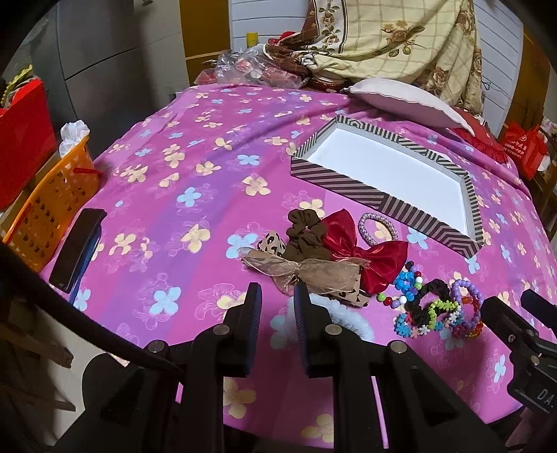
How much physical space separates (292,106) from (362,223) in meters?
0.452

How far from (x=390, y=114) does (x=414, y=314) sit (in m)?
0.615

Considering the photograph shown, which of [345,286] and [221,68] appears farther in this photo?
[221,68]

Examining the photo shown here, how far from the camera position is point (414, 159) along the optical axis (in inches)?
15.09

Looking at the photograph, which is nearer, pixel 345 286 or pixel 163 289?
pixel 345 286

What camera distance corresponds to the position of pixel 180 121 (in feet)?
1.638

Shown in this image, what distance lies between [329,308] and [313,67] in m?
0.939

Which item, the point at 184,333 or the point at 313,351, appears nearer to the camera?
the point at 313,351

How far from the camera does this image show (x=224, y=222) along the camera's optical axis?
0.276 m

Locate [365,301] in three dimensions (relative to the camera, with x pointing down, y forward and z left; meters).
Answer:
(0.066, 0.190, -0.084)

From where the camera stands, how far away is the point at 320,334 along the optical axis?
78mm

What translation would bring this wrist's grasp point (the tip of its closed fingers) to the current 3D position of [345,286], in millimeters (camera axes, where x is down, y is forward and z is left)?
(10, 44, -57)

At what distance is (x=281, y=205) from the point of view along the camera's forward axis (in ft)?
0.974

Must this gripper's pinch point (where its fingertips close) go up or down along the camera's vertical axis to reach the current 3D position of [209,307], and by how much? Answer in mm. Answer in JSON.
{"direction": "down", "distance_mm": 43}

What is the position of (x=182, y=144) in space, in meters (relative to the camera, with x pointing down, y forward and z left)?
(-0.201, 0.416, 0.217)

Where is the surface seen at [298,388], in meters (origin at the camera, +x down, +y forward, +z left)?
(0.143, 0.160, -0.018)

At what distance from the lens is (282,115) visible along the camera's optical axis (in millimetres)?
439

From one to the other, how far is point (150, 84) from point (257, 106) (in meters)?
1.348

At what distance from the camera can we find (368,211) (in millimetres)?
291

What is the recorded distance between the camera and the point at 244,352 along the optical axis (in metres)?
0.070

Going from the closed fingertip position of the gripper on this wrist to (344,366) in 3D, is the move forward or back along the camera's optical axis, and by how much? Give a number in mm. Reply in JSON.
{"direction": "back", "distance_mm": 74}

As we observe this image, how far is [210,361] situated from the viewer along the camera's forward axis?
6.0 cm

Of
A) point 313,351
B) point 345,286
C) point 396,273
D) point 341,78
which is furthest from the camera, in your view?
point 341,78

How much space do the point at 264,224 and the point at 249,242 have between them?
0.032 metres

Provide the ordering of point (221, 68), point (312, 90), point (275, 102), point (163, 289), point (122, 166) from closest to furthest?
1. point (163, 289)
2. point (122, 166)
3. point (275, 102)
4. point (221, 68)
5. point (312, 90)

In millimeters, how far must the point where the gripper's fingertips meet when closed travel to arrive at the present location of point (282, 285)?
80

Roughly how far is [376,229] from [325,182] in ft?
0.334
